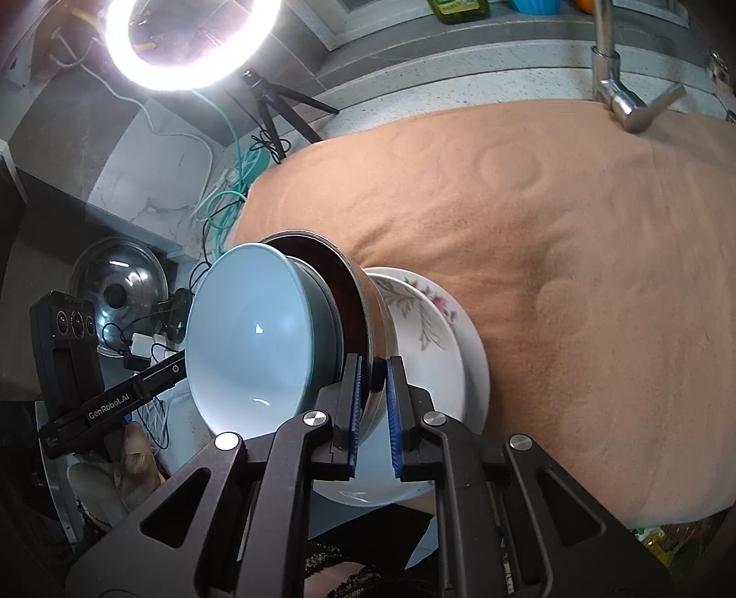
Operator: How far does the spot at pixel column 174, row 262 lie from the point of view of this shot? Tell me briefly.
Robot: Roughly 646 millimeters.
Operator: How far back from the lens is the spot at pixel column 202, row 305? Tell me briefly.
Robot: Roughly 160 millimeters.
Operator: Is the camera more than 1000 millimeters away from the spot at pixel column 327, row 86?
Robot: no
Operator: Roughly how far is the spot at pixel column 174, row 262 from the spot at pixel column 131, row 272 in the actual scene? Answer in a sentence.
Robot: They're about 133 millimeters apart.
Operator: Tell me the distance from the camera to the spot at pixel column 279, row 260. Tell me briefly.
Robot: 130 millimeters from the camera.
Operator: Tell me how far into the scene the spot at pixel column 131, row 272 sits, measured from the camera. Tell me briefly.
Robot: Roughly 545 millimeters from the viewpoint.
Operator: Along the viewing direction, how far away is the spot at pixel column 170, row 458? Tell me briefly.
Robot: Around 458 millimeters.
